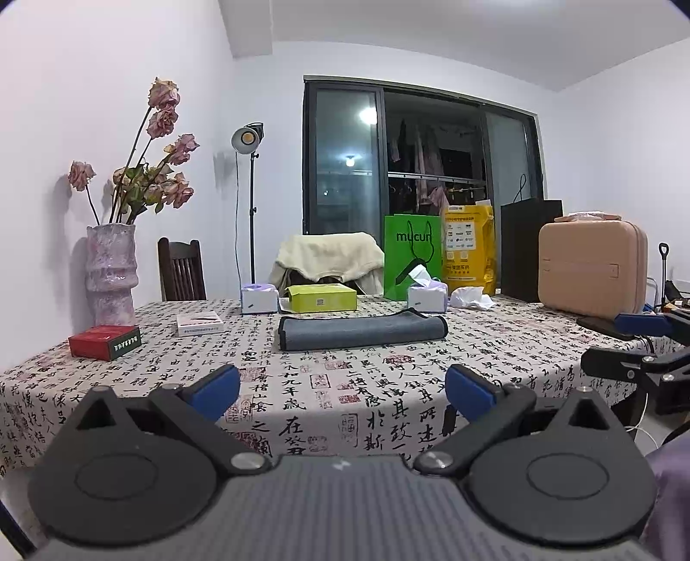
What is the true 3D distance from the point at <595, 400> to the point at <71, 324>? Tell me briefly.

From the point at <595, 400> to the point at <71, 324> it is 32.4 in.

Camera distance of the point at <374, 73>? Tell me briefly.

Measured from the camera, the point at <374, 73> is 91.6 in away.

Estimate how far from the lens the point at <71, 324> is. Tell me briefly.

In camera coordinates, the point at <71, 324> has a depth of 20.7 in.

